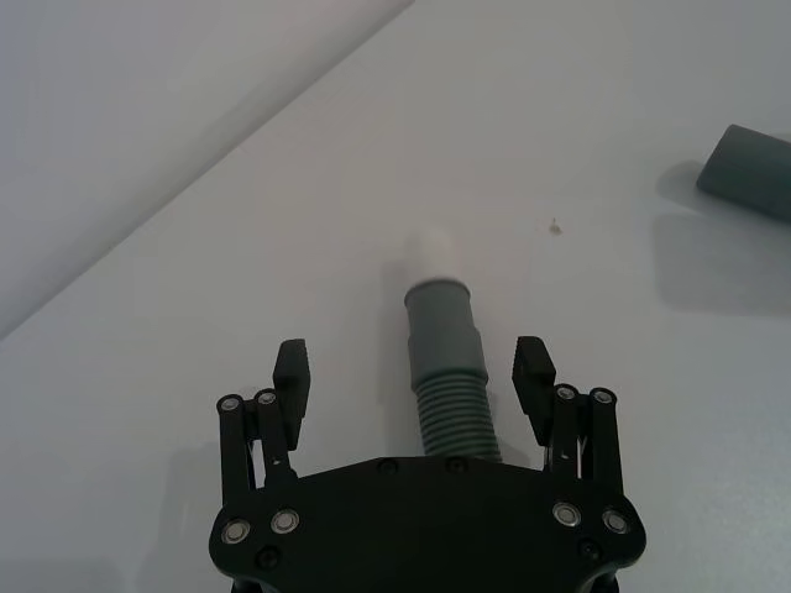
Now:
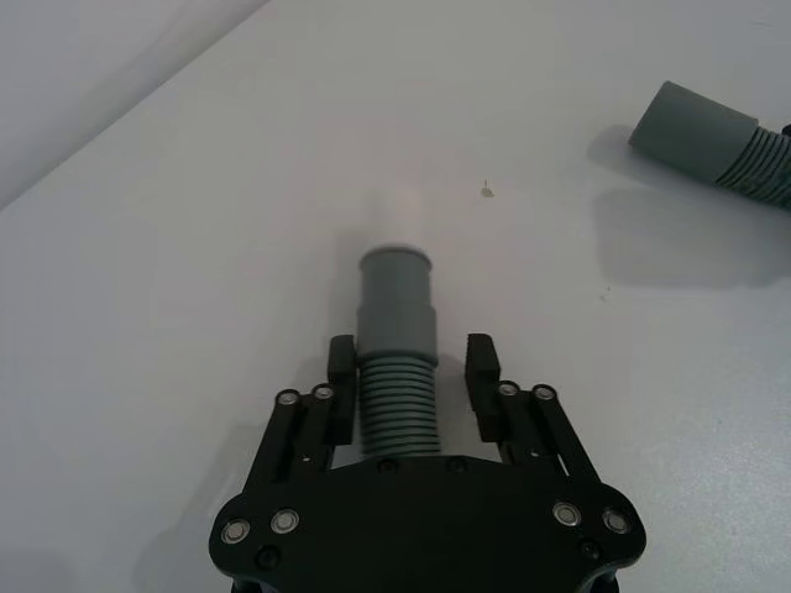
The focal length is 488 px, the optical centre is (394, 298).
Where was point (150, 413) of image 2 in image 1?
hidden
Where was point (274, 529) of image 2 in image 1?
on the gripper
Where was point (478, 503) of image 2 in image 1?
on the gripper
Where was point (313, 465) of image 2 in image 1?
on the gripper
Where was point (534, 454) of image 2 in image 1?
on the gripper
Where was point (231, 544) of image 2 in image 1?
on the gripper
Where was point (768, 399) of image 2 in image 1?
out of view
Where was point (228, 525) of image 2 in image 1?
on the gripper
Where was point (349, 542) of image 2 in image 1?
on the gripper
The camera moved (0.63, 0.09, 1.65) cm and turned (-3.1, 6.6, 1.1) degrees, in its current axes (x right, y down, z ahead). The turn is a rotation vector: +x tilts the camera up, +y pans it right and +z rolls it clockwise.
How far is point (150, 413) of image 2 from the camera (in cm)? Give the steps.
Match in image 1: hidden, so can't triangulate
Depth ≈ 16.2 cm
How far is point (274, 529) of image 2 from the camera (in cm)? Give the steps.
Match in image 1: it moves with the camera, so can't triangulate
Depth ≈ 10.4 cm
